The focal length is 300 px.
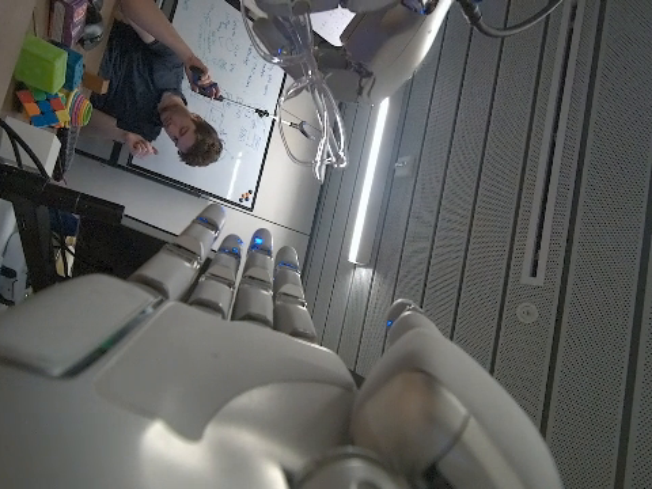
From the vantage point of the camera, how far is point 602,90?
4.055 ft

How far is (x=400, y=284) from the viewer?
1.785 meters

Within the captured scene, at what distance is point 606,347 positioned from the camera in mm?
1042

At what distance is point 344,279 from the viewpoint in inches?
86.32

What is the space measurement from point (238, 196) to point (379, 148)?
3.316ft

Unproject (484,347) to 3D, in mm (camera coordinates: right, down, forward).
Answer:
(686, 415, 1337)

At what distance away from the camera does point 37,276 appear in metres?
0.557

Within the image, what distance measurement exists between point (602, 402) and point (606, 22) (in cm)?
135.2

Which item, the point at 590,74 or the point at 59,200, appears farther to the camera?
the point at 590,74

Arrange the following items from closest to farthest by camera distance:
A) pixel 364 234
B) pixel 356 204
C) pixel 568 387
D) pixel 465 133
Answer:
pixel 568 387 < pixel 465 133 < pixel 364 234 < pixel 356 204

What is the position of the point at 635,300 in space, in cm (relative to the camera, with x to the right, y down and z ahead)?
(99.9, 17.0, 102.0)

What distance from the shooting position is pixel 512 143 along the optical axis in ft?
4.803

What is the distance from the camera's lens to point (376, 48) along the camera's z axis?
25.1 centimetres

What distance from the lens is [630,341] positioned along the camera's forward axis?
3.289ft

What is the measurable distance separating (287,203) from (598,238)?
1.966 m

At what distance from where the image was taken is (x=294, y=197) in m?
2.591

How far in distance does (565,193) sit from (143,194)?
7.551 feet

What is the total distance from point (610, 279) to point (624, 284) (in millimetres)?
37

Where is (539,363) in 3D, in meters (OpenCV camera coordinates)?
(0.807, 0.417, 1.170)

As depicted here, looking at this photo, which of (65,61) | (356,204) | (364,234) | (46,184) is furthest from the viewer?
(356,204)

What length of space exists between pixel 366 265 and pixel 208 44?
5.518 feet

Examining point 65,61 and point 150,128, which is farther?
point 150,128

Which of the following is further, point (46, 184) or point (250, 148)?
point (250, 148)
